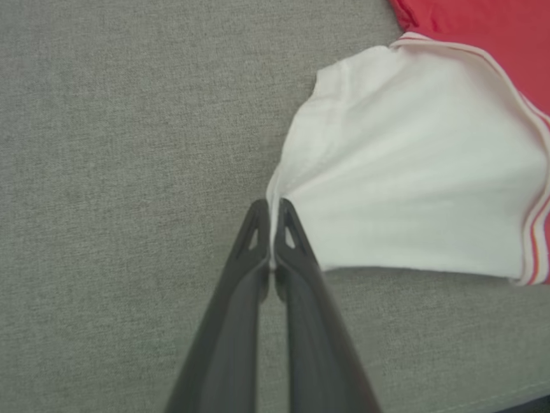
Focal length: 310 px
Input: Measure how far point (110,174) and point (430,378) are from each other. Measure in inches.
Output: That's roughly 7.8 in.
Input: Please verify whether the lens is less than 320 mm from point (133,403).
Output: yes
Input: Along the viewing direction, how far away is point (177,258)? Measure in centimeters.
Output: Maybe 15.7 cm.
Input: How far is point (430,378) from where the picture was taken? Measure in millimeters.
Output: It's 166 mm away.
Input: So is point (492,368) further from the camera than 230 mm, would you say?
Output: no
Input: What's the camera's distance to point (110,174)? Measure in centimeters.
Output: Its depth is about 16.0 cm.
